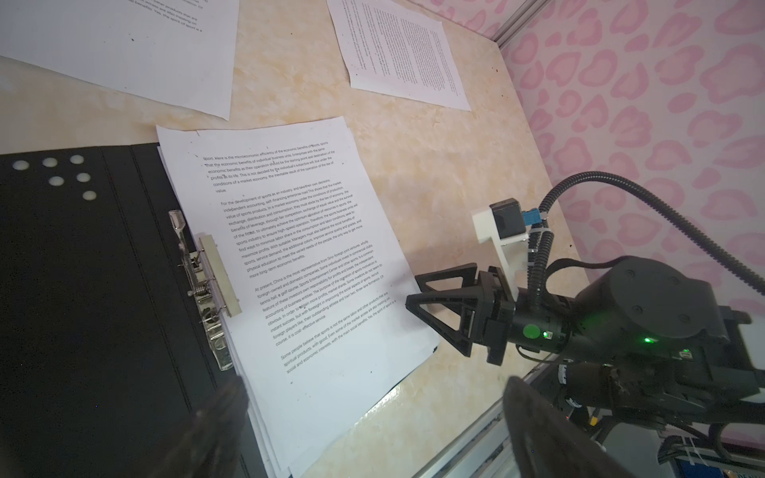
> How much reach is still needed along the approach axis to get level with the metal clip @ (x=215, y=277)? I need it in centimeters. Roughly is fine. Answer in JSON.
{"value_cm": 13}
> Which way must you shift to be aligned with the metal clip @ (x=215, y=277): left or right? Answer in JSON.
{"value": "left"}
